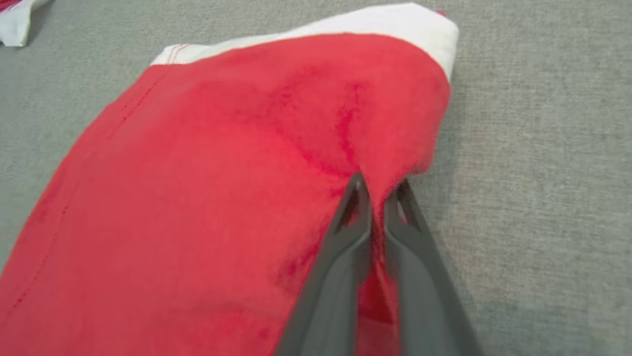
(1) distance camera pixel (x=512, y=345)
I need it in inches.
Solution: 4.1 in
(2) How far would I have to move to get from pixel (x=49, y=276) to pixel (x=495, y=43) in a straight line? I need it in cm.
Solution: 23.6 cm
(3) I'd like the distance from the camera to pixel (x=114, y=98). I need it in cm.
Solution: 23.1 cm
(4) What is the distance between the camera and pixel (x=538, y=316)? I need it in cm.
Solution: 10.5 cm
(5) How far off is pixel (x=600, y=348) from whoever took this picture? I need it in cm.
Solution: 9.5 cm
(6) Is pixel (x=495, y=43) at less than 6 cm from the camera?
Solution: Nope
